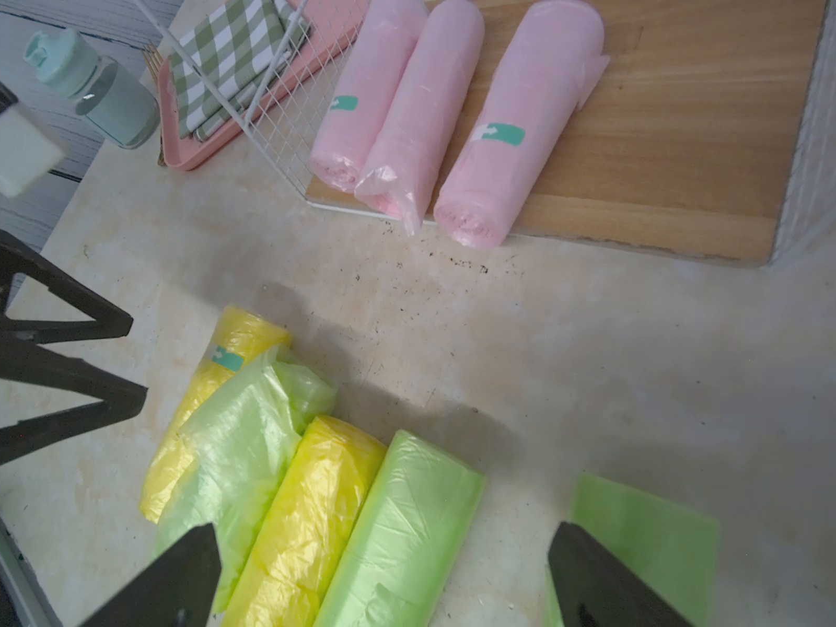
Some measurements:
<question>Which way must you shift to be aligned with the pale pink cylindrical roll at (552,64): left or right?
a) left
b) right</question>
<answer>b) right</answer>
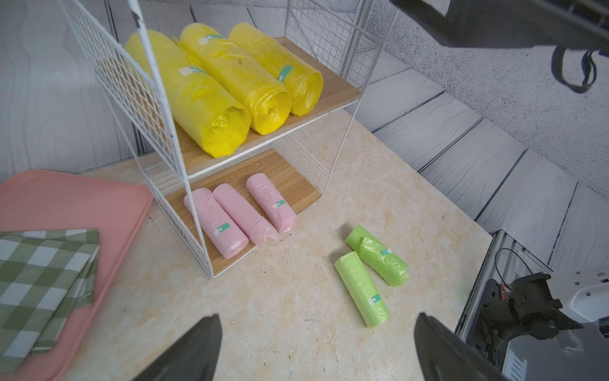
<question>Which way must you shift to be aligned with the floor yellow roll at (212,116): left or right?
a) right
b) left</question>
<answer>b) left</answer>
